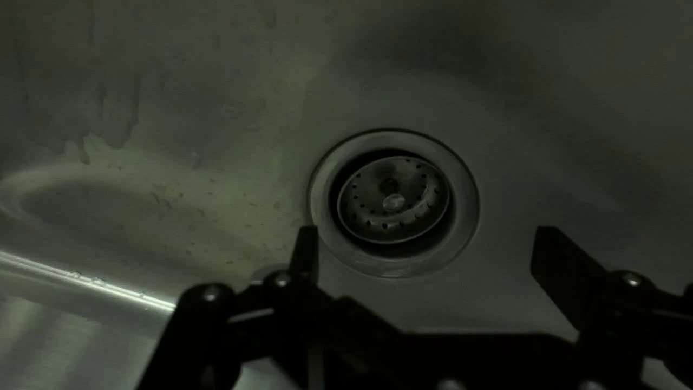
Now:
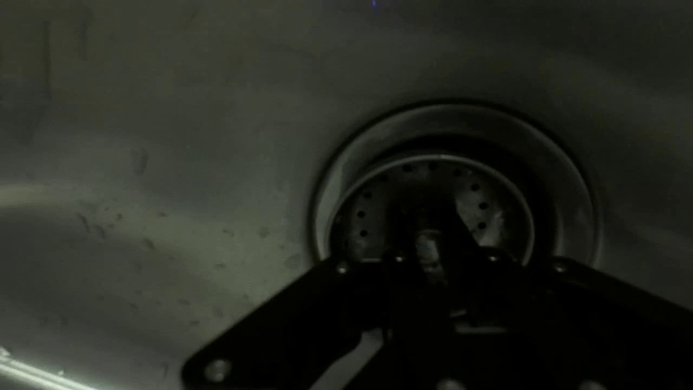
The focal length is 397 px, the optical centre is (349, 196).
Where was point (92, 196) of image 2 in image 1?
[162, 181]
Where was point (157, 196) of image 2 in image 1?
[207, 182]
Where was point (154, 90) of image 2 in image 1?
[207, 117]
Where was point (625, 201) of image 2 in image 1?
[493, 189]
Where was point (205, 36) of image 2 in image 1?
[241, 86]
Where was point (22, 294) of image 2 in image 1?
[110, 245]
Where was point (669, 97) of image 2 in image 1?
[513, 132]
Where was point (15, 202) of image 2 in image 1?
[107, 184]
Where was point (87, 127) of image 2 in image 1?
[161, 138]
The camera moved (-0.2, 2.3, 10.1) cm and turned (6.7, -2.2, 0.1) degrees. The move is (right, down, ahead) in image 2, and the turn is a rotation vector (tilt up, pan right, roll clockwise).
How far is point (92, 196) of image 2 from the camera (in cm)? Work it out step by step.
Same point in image 1: (162, 181)
Lens distortion: small
Without the rotation = (162, 181) rotated by (-6.7, 2.2, -0.1) degrees = (180, 228)
Parallax in x = 180 - 92 = 88 px
Pixels from centre = 180 - 349 = -169 px
Depth = (focal length * move right - pixels from centre * move ahead) / parallax = (397 * (-0.2) - (-169) * 10.1) / 88 = (-79.4 - (-1706.9)) / 88 = 1627.5 / 88 = 18.5 cm
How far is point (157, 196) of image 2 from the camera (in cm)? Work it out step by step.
Same point in image 1: (207, 182)
Lens distortion: small
Without the rotation = (207, 182) rotated by (-6.7, 2.2, -0.1) degrees = (224, 229)
Parallax in x = 224 - 157 = 67 px
Pixels from centre = 224 - 349 = -125 px
Depth = (focal length * move right - pixels from centre * move ahead) / parallax = (397 * (-0.2) - (-125) * 10.1) / 67 = (-79.4 - (-1262.5)) / 67 = 1183.1 / 67 = 17.7 cm
